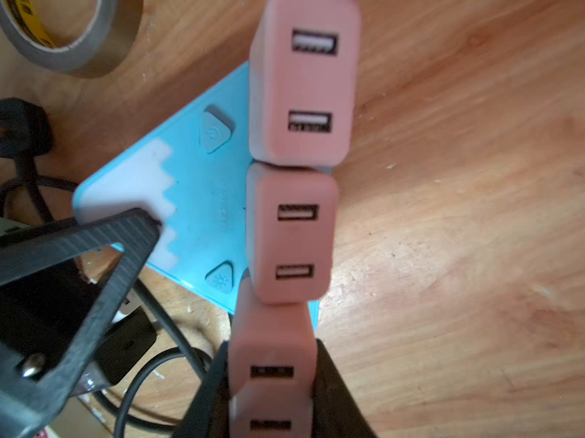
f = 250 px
point 463,394 depth value ... 0.169 m.
range offset point 481,17 behind point 10,364 ... 0.040 m.
point 242,164 depth value ... 0.104 m.
